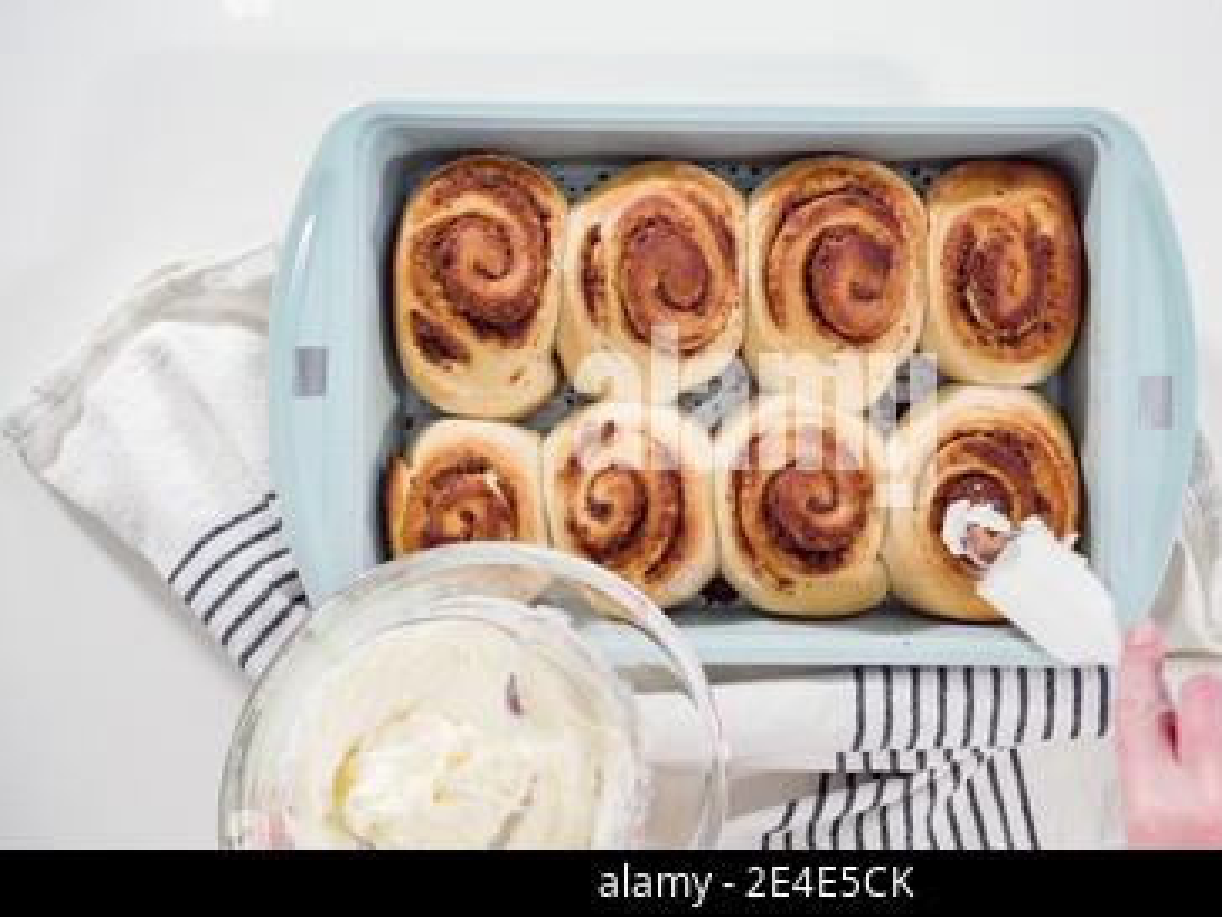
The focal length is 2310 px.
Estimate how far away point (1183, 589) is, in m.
1.01
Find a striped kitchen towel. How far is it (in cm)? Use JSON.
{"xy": [914, 757], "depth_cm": 101.2}
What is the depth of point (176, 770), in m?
1.05
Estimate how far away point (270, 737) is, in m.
0.80
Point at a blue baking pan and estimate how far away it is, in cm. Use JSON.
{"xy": [740, 146], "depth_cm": 100.2}
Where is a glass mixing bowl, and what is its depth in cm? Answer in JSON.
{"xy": [495, 596], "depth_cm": 84.7}
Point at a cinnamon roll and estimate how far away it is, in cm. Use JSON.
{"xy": [478, 287], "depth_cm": 99.1}
